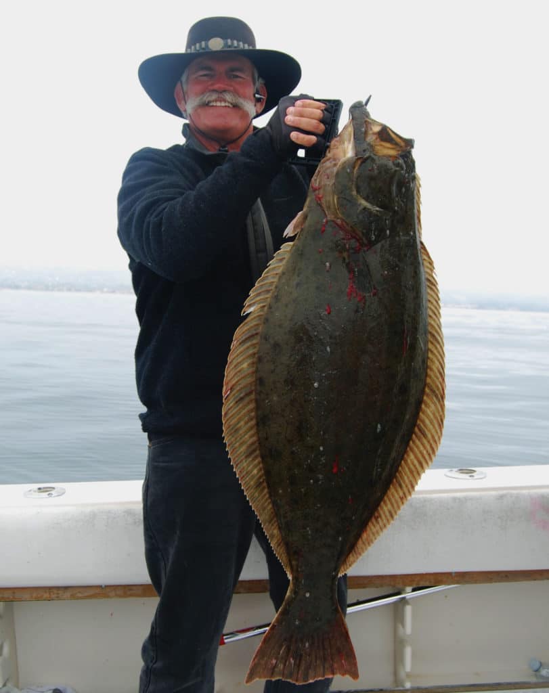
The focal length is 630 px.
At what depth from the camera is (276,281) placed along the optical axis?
1.66 m

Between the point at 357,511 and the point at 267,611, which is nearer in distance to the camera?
the point at 357,511

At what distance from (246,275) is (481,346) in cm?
2037

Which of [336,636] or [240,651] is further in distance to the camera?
[240,651]

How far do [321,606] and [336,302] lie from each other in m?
0.88

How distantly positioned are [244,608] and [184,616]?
3.60 ft

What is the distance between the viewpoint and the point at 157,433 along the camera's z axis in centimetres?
224

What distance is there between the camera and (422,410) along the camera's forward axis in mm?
1794

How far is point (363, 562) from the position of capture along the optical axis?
291 centimetres

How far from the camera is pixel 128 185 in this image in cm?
209

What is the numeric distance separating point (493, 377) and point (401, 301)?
13422mm

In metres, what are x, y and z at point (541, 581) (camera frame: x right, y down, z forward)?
(1.41, 1.24, 3.31)

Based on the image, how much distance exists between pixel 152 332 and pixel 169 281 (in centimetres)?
20

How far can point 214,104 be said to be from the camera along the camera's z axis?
2.31 metres

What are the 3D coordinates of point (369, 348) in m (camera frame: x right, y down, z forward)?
(0.25, 0.01, 1.64)

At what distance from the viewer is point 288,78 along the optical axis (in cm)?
256

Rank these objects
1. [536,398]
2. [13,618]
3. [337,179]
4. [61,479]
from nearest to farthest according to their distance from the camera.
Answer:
1. [337,179]
2. [13,618]
3. [61,479]
4. [536,398]

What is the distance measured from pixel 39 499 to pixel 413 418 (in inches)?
78.3

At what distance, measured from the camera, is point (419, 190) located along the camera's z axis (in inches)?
67.5

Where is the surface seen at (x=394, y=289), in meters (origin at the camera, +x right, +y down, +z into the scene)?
(0.31, -0.15, 1.63)

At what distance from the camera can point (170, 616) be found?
213 centimetres

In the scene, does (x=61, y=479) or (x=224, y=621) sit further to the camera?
(x=61, y=479)

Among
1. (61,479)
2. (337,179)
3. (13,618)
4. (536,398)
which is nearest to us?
(337,179)
